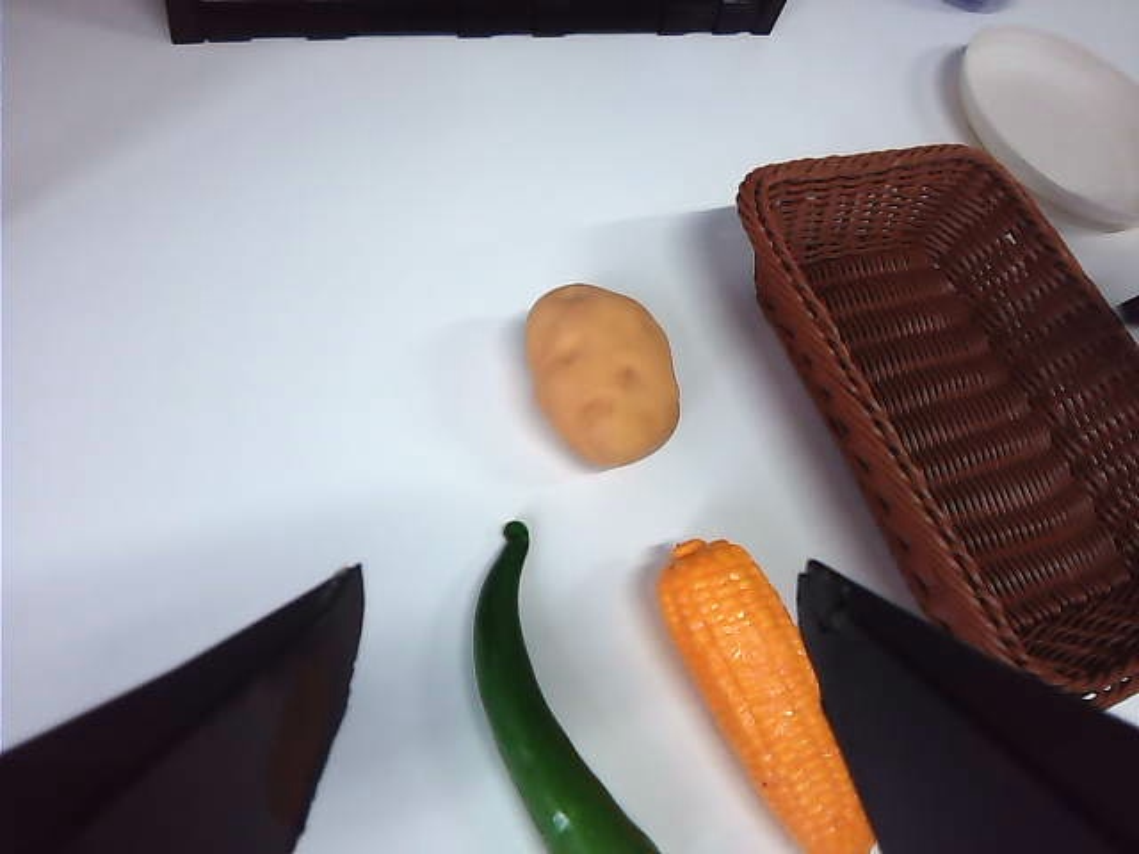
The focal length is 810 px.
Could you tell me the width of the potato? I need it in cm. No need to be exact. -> 7 centimeters
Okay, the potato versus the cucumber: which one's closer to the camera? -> the cucumber
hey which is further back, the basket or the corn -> the basket
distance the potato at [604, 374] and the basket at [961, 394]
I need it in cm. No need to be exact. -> 22 centimeters
